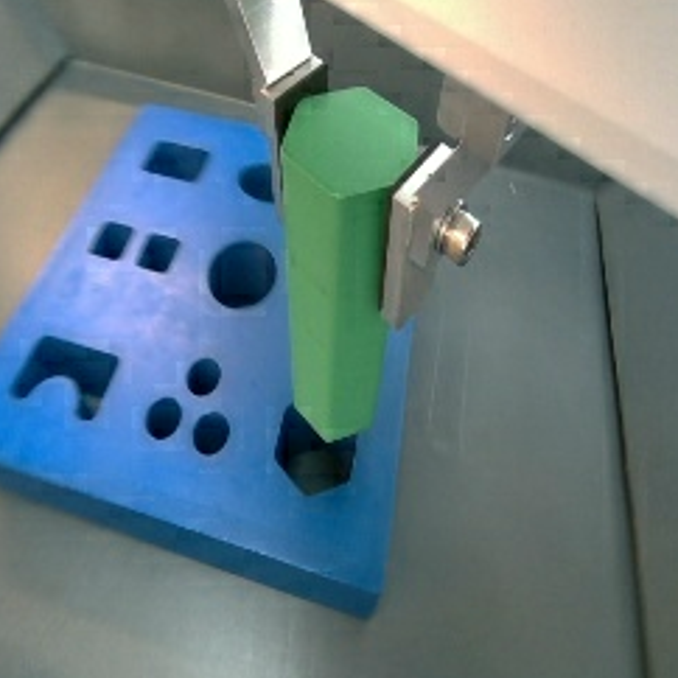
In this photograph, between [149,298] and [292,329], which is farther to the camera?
[149,298]

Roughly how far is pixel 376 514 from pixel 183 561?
113 millimetres

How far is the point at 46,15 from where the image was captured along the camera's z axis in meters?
0.424

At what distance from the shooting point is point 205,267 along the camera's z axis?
0.268m

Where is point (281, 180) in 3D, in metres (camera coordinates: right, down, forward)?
(-0.017, -0.035, 0.128)

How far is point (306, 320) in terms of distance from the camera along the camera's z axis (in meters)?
0.144

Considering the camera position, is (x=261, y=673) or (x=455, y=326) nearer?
(x=261, y=673)

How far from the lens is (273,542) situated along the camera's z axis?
0.199 m

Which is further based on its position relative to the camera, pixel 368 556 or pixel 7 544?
pixel 7 544

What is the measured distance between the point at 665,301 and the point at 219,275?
29.3cm

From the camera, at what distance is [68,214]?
1.142ft

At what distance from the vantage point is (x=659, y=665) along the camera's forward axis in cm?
22.9

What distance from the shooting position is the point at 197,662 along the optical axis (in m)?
0.218

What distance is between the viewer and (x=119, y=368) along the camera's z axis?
0.234 metres

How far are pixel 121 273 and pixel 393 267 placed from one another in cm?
20.6

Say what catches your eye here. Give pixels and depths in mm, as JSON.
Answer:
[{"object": "blue block", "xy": [130, 317], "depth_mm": 248}, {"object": "peg", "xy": [340, 289], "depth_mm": 126}]

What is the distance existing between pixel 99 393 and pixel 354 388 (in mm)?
187

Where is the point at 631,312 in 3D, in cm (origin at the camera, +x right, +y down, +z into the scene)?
(20.7, -1.4, 31.3)
